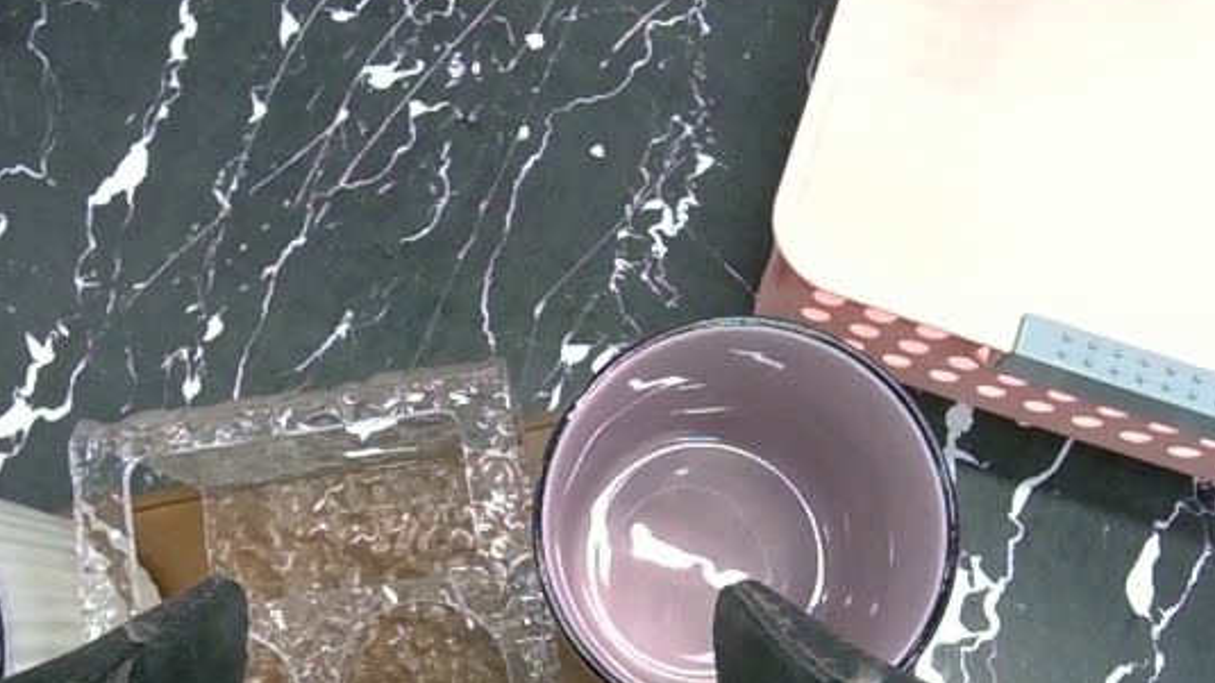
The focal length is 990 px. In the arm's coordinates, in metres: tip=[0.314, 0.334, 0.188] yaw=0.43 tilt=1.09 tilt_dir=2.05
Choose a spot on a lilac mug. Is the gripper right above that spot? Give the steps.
Lilac mug: at (741, 454)
Spot straight below the gripper: (513, 632)
Offset right in the picture ≈ 0.059 m
Offset up in the picture ≈ 0.052 m
Picture right, in the arm's axes = (cos(yaw), sin(yaw)) = (cos(0.43), sin(0.43)) = (0.909, 0.417)
Picture up, in the arm's axes = (-sin(yaw), cos(yaw)) = (-0.417, 0.909)
Move = offset right × picture right + offset up × picture up = 0.059 × (0.909, 0.417) + 0.052 × (-0.417, 0.909) = (0.032, 0.072) m
New position = tip + move = (0.314, 0.334) + (0.032, 0.072) = (0.346, 0.406) m
Distance to move = √(0.032² + 0.072²) = 0.079 m
Lined up (within 0.02 m)? 0.079 ≥ 0.02, so no
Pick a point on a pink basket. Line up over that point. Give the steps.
Pink basket: at (1129, 216)
Spot straight below the gripper: (513, 632)
Offset right in the picture ≈ 0.198 m
Offset up in the picture ≈ 0.140 m
Picture right, in the arm's axes = (cos(yaw), sin(yaw)) = (cos(0.43), sin(0.43)) = (0.909, 0.417)
Picture up, in the arm's axes = (-sin(yaw), cos(yaw)) = (-0.417, 0.909)
Move = offset right × picture right + offset up × picture up = 0.198 × (0.909, 0.417) + 0.140 × (-0.417, 0.909) = (0.122, 0.210) m
New position = tip + move = (0.314, 0.334) + (0.122, 0.210) = (0.436, 0.544) m
Distance to move = √(0.122² + 0.210²) = 0.243 m
Lined up before moving (within 0.02 m)? 0.243 ≥ 0.02, so no
